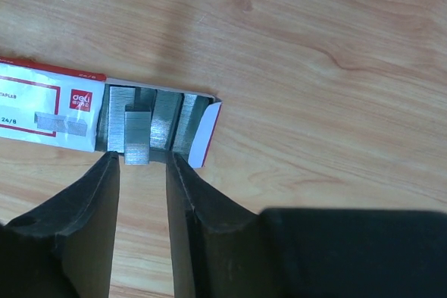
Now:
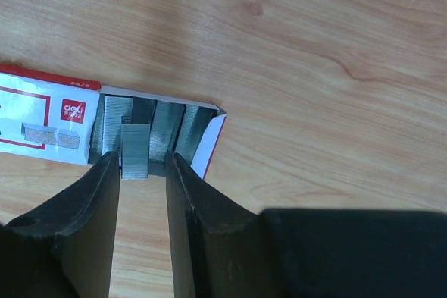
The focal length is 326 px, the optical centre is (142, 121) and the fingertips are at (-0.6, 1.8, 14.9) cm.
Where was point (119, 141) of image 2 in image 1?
[122, 128]
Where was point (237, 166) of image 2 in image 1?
[235, 154]
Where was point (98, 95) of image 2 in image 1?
[104, 85]
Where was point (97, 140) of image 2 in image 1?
[103, 129]
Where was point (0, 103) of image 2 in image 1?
[15, 94]
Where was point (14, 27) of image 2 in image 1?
[28, 26]
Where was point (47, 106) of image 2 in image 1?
[57, 96]
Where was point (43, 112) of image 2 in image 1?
[54, 102]
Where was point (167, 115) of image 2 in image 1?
[167, 103]
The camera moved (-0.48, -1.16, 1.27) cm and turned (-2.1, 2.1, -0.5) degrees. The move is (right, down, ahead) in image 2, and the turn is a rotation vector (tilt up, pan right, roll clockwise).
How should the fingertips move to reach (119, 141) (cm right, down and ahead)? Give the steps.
In image 1: (122, 128)
Lens distortion: small
Without the rotation = (122, 128) rotated by (2.1, -2.1, 0.5) degrees = (110, 116)
Parallax in y = 116 - 141 = -25 px
Pixels from centre = 116 - 121 = -5 px
Depth = (focal length · move down - pixels from centre · move ahead) / parallax = (326 · (-1.16) - (-5) · 1.27) / (-25) = (-378.16 - (-6.35)) / (-25) = -371.81 / (-25) = 14.9 cm
Right of the camera = (x - centre x) · depth / focal length = (119 - 142) · 14.9 / 326 = -1.1 cm
Down from the camera = (y - centre y) · depth / focal length = (141 - 121) · 14.9 / 326 = 0.9 cm
From the fingertips = (right, down, depth) - fingertips = (-1.1, 0.9, 14.9) - (-0.6, 1.8, 14.9) = (-0.5, -0.9, 0.0) cm
Between the fingers? maybe
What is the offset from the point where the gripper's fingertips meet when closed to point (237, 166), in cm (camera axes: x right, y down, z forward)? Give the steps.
In image 1: (235, 154)
Lens distortion: small
Without the rotation = (235, 154) rotated by (2.1, -2.1, 0.5) degrees = (222, 142)
Parallax in y = 142 - 166 = -24 px
Pixels from centre = 142 - 121 = 21 px
Depth = (focal length · move down - pixels from centre · move ahead) / parallax = (326 · (-1.16) - 21 · 1.27) / (-24) = (-378.16 - 26.67) / (-24) = -404.83 / (-24) = 16.9 cm
Right of the camera = (x - centre x) · depth / focal length = (237 - 142) · 16.9 / 326 = 4.9 cm
Down from the camera = (y - centre y) · depth / focal length = (166 - 121) · 16.9 / 326 = 2.3 cm
From the fingertips = (right, down, depth) - fingertips = (4.9, 2.3, 16.9) - (-0.6, 1.8, 14.9) = (5.5, 0.5, 2.0) cm
Between the fingers? no
